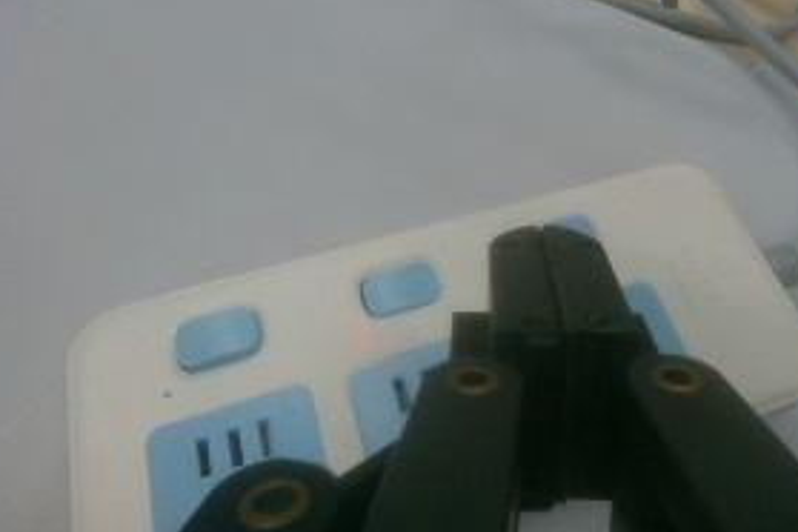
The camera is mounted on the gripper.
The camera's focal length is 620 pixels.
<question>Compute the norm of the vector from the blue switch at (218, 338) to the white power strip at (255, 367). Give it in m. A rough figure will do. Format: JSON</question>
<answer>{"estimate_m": 0.01}</answer>
